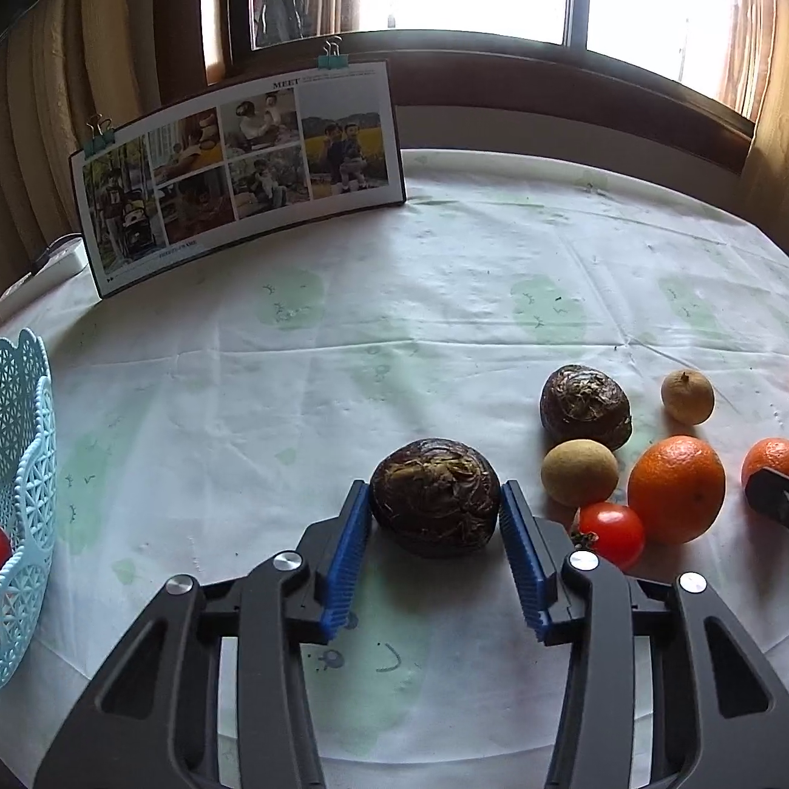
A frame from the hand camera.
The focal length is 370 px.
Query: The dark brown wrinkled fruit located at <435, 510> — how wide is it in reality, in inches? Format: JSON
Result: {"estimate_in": 1.6}
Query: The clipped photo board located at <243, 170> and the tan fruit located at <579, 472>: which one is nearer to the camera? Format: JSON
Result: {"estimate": "tan fruit"}
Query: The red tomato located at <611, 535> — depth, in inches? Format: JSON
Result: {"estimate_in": 4.0}
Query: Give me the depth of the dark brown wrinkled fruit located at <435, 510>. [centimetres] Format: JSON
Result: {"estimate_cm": 10.6}
